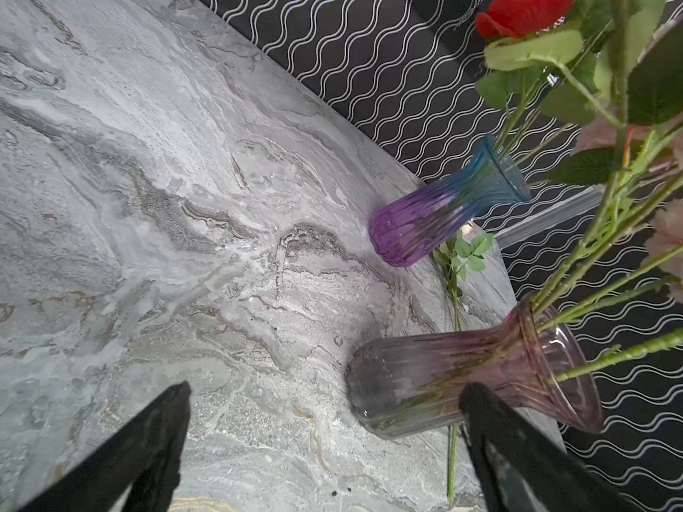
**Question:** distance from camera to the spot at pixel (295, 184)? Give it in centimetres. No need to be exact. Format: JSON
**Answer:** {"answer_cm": 44}

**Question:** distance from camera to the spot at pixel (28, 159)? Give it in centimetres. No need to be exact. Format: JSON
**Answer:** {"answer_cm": 23}

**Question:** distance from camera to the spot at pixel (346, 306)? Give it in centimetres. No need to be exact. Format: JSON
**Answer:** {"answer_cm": 40}

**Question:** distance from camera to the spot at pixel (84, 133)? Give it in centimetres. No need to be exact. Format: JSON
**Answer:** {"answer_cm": 27}

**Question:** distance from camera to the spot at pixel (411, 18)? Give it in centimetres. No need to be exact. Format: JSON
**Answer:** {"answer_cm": 52}

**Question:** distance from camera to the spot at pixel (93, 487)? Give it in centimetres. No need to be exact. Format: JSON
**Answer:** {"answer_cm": 6}

